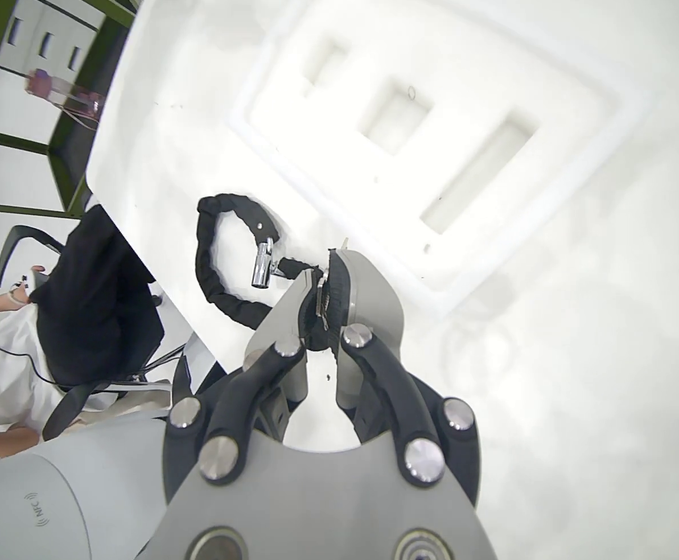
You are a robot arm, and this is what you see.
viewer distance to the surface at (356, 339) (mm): 84
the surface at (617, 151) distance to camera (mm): 183
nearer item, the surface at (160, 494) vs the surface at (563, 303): surface at (563, 303)
